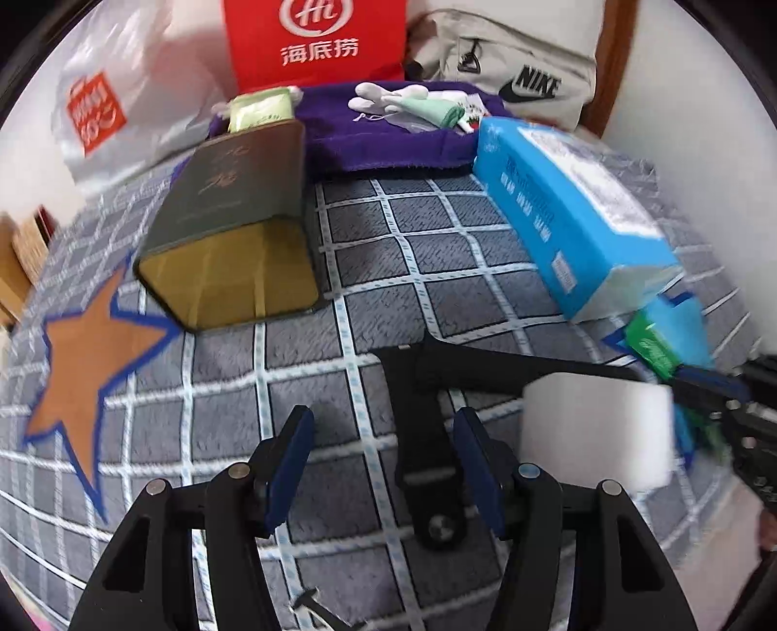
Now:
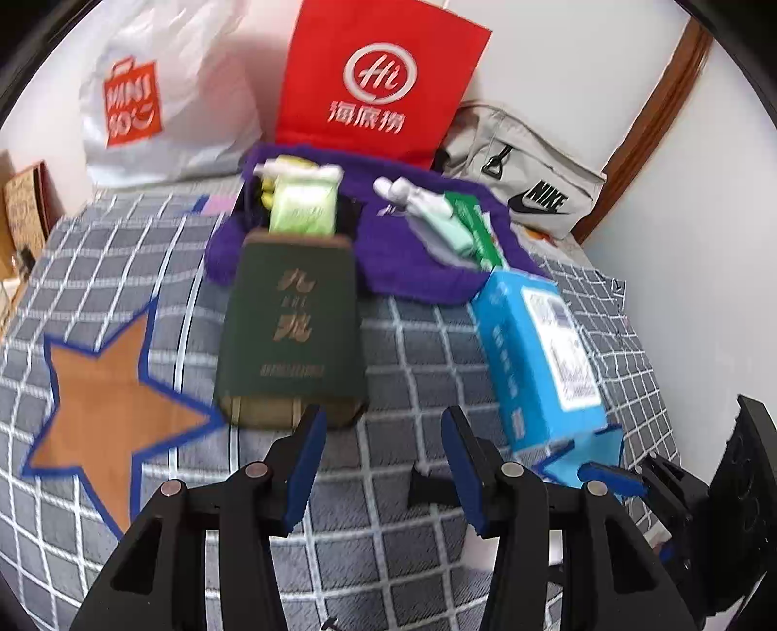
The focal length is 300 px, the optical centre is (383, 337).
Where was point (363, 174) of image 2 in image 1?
[335, 100]
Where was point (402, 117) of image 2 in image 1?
[354, 41]
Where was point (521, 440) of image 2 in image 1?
[573, 293]
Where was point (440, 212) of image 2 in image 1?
[414, 94]
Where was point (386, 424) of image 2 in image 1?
[374, 295]
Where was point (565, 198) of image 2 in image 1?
[557, 81]
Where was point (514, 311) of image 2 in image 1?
[514, 146]
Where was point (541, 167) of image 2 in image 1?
[519, 53]
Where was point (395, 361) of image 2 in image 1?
[383, 232]
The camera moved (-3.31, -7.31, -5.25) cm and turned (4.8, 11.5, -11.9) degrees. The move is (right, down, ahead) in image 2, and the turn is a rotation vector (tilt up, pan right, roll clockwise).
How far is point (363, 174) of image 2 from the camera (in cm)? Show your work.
In image 1: (335, 100)
Lens distortion: too large to triangulate
Depth by eye ≈ 34.7 cm
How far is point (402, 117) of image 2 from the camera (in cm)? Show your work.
In image 1: (354, 41)
Lens distortion: too large to triangulate
Depth by eye ≈ 30.6 cm
